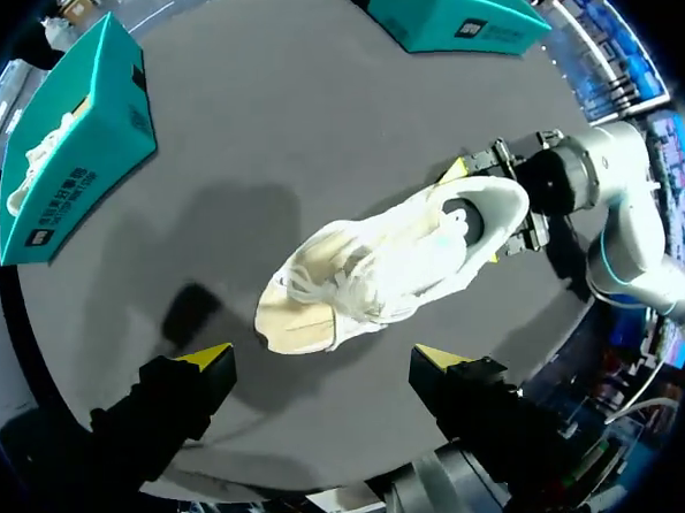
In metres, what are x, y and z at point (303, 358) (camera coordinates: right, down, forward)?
(-0.046, 0.121, 0.270)

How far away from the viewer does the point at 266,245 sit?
26.1cm

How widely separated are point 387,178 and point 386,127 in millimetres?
71

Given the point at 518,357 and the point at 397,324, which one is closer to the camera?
the point at 397,324

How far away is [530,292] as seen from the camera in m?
0.310

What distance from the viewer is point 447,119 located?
283mm

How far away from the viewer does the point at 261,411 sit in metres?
0.266

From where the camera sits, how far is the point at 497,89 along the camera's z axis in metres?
0.294

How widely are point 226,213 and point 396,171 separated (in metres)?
0.206

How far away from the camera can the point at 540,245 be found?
0.677 ft

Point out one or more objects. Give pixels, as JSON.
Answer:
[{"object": "teal shoebox", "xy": [78, 147]}]

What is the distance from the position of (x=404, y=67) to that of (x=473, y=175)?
0.200 meters

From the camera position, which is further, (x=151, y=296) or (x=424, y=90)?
(x=424, y=90)

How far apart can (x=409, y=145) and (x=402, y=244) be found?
0.165m

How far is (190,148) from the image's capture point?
0.244 m

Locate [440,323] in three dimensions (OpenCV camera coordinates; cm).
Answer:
(12.7, 8.6, 29.0)

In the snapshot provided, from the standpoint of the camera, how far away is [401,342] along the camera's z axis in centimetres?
28.4

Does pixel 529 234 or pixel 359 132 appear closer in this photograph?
pixel 529 234
